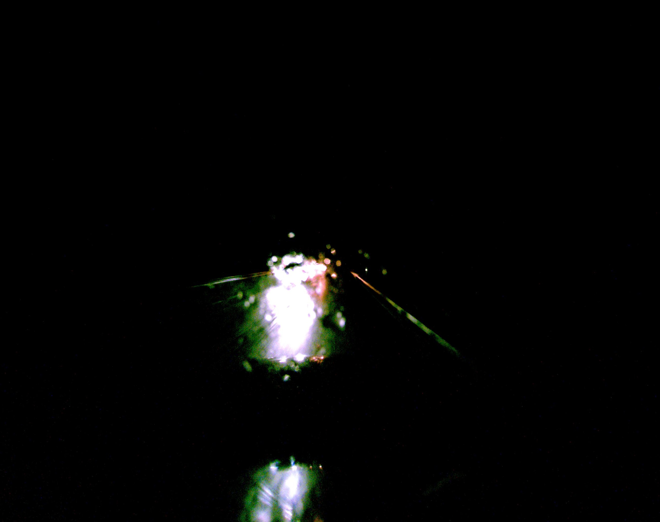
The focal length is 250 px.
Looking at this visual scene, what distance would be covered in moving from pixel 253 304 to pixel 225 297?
8.28 feet

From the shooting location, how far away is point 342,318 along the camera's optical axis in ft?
22.1

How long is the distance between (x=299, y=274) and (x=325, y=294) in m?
7.91

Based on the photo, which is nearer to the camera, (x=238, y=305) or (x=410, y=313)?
(x=410, y=313)

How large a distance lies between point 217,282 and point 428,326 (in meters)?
10.5

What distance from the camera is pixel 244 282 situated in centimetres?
1624

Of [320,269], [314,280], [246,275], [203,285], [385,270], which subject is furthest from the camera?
[320,269]

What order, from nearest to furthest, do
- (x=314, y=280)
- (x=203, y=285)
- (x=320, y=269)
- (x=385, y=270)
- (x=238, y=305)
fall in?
(x=238, y=305)
(x=203, y=285)
(x=314, y=280)
(x=385, y=270)
(x=320, y=269)

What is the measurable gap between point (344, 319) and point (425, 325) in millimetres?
2113

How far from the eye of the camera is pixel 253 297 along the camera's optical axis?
10823mm

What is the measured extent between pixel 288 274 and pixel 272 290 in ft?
19.3

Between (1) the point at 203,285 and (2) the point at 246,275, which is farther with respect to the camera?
(2) the point at 246,275

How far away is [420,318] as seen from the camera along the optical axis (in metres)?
6.08

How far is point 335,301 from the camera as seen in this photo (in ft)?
31.6

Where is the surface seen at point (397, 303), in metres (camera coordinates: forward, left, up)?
(8.26, -2.10, -1.45)

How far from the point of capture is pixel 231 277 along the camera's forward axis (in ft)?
47.6

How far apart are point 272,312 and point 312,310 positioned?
1.20 meters

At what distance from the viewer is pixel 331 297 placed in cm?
1039

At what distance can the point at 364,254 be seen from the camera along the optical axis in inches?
1827

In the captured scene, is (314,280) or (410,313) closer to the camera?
(410,313)

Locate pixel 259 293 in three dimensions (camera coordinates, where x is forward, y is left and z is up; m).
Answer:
(12.06, 3.68, -1.63)

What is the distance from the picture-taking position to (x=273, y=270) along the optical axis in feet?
78.7

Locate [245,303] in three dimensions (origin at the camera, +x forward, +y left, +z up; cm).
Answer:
(914, 329, -162)
